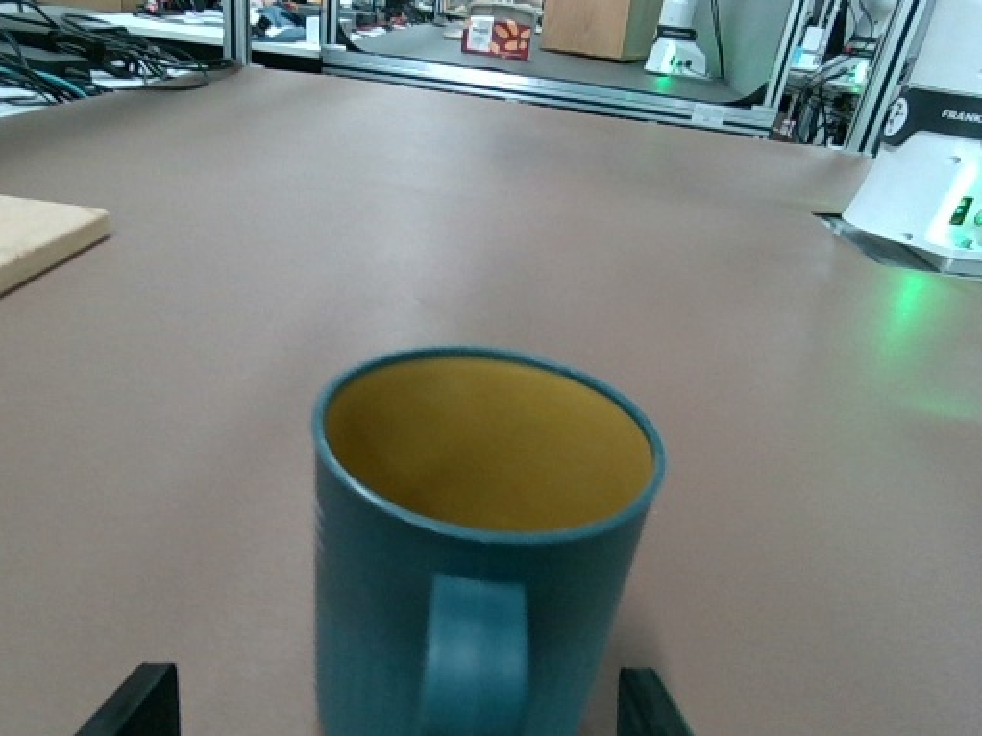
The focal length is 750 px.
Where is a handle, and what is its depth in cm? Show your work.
Pixel: (473, 688)
Opposite edges: (420, 712), (521, 724)
Span in the image = sqrt((521 - 420)^2 + (724 - 712)^2) = 102 px
Actual span ≈ 1.7 cm
Distance from the camera = focal length * actual span / span in the image = 750 * 1.7 / 102 = 12.5 cm
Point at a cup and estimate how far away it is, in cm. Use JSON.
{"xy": [491, 477], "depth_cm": 21.3}
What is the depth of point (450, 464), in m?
0.212
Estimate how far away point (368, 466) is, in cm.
19.6
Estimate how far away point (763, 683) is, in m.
0.235
